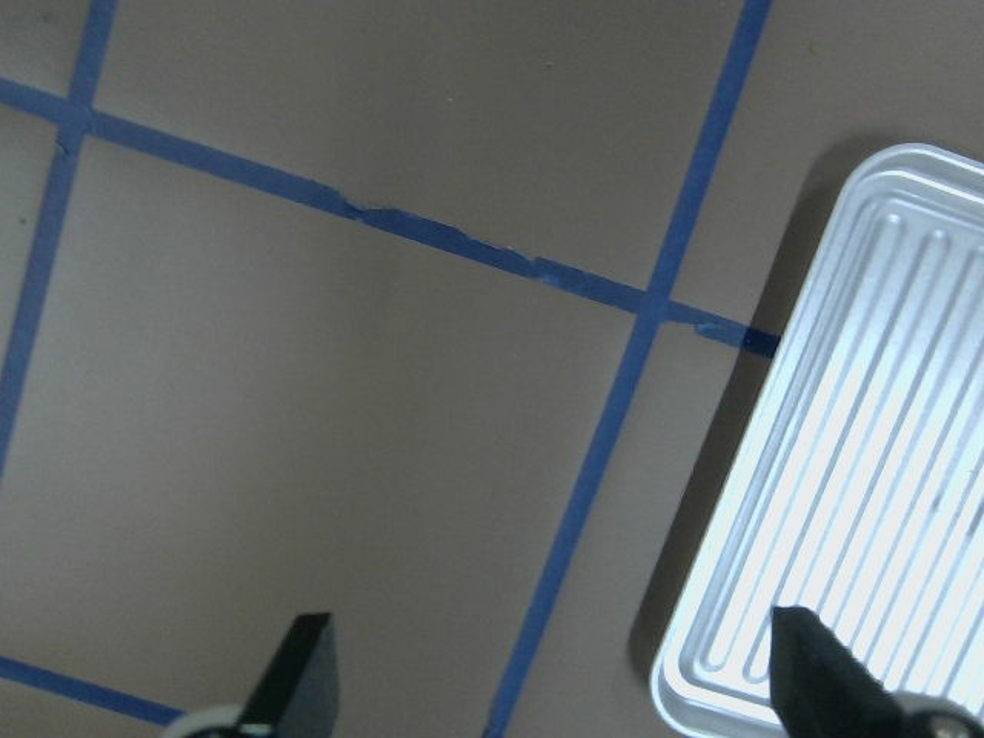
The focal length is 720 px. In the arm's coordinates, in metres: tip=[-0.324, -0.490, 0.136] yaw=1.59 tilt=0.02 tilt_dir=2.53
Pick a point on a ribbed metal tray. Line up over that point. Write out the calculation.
Ribbed metal tray: at (846, 518)
Where the gripper would land: (520, 473)
Gap right in the image ~ 0.138 m
Gap up in the image ~ -0.022 m
Image right, in the arm's axes = (cos(yaw), sin(yaw)) = (cos(1.59), sin(1.59)) = (-0.019, 1.000)
Image up, in the arm's axes = (-sin(yaw), cos(yaw)) = (-1.000, -0.019)
Move = gap right * image right + gap up * image up = 0.138 * (-0.019, 1.000) + (-0.022) * (-1.000, -0.019) = (0.019, 0.138) m
Target = tip + move = (-0.324, -0.490) + (0.019, 0.138) = (-0.305, -0.352) m
Length of the move = sqrt(0.019**2 + 0.138**2) = 0.139 m
Lined up already (within 0.02 m)? 0.139 >= 0.02, so no
